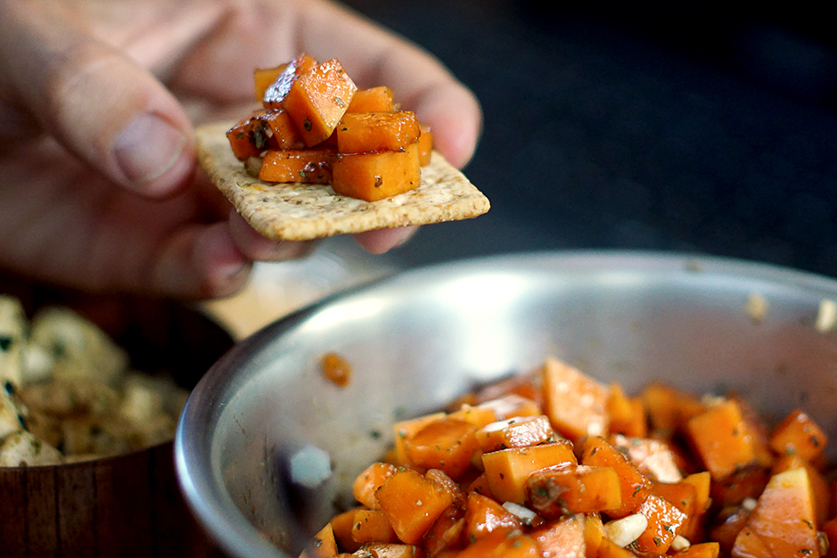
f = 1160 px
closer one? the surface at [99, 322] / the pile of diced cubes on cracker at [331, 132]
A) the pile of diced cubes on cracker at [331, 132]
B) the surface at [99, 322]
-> A
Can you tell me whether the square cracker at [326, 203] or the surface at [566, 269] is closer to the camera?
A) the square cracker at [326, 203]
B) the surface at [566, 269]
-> A
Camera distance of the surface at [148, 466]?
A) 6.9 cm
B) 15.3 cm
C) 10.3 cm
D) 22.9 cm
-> D
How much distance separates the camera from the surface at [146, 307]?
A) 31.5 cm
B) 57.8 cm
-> A
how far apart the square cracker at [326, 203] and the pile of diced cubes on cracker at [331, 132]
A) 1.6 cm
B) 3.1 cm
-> A
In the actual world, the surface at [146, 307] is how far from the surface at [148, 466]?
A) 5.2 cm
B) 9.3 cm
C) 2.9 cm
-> B
